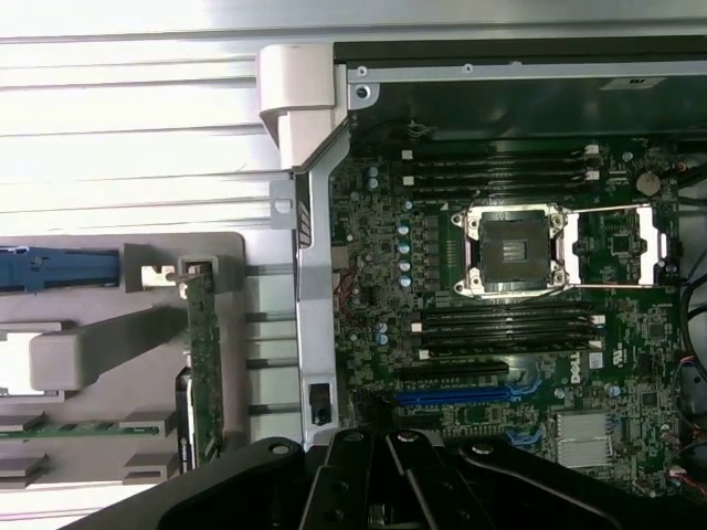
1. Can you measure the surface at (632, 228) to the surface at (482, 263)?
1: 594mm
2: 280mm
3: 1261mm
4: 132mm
4
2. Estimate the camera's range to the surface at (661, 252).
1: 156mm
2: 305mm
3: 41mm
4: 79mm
2
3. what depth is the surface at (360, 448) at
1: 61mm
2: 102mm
2
